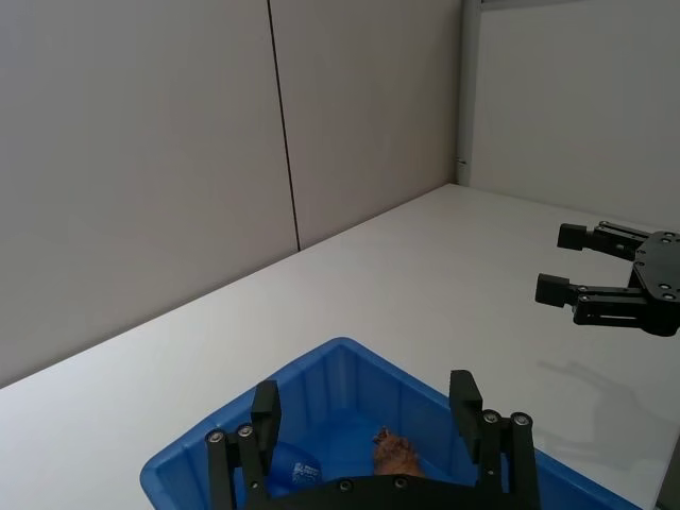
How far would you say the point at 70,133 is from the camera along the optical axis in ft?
1.29

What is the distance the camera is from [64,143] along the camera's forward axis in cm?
39.3

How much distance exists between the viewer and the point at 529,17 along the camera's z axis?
2.240ft

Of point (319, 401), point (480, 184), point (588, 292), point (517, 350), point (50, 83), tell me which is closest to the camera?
point (588, 292)

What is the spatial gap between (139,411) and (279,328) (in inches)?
6.50

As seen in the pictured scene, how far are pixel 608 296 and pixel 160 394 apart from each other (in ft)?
1.26

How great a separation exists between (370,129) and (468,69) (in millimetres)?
252

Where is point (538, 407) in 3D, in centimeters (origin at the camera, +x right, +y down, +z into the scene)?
(17.3, 14.0, 36.6)

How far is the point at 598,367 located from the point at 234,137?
474mm

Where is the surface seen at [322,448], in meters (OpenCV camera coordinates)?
(-0.016, 0.161, 0.335)

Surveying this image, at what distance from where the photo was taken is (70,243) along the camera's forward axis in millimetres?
419

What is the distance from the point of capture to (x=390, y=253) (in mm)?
643

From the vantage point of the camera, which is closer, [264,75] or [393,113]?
[264,75]

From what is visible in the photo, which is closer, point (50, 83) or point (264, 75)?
point (50, 83)

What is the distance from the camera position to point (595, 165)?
2.282 ft

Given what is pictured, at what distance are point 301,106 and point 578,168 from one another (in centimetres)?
48.6

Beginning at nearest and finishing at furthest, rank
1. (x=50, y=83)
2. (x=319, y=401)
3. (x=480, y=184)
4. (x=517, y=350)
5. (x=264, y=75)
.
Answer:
1. (x=319, y=401)
2. (x=50, y=83)
3. (x=517, y=350)
4. (x=264, y=75)
5. (x=480, y=184)

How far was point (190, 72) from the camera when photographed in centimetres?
46.0

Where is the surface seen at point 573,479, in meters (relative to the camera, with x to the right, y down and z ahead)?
(0.128, 0.128, 0.230)

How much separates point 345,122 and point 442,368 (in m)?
0.40

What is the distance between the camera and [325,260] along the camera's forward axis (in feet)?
2.06

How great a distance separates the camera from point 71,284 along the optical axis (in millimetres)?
432

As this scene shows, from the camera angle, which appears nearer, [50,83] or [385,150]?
[50,83]
